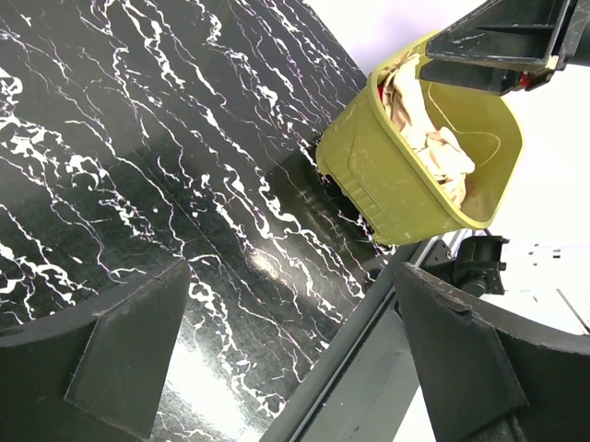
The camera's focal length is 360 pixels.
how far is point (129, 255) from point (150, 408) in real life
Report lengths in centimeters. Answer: 33.2 centimeters
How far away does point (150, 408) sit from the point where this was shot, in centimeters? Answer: 11.3 centimeters
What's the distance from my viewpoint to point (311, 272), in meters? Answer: 0.530 meters
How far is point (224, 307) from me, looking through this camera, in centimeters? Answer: 44.7 centimeters
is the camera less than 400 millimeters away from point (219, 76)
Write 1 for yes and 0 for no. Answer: 0
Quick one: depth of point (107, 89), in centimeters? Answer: 46.1 centimeters
